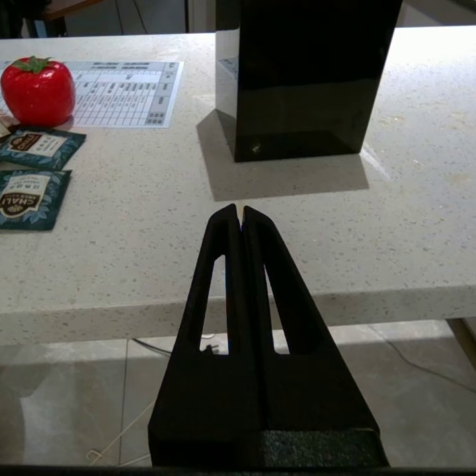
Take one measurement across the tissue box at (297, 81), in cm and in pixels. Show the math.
True size ≈ 13.5 cm
Opposite edges: (237, 81), (380, 81)
Size in the image = 380 − 237 = 143 px
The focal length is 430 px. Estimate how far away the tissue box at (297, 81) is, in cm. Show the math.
Depth = focal length × true size / size in the image = 430 × 13.5 / 143 = 40.6 cm
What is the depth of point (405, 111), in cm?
52.3
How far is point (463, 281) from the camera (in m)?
0.309
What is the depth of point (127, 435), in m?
1.119
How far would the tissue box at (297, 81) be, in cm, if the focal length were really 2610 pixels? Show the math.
Depth = focal length × true size / size in the image = 2610 × 13.5 / 143 = 246.4 cm
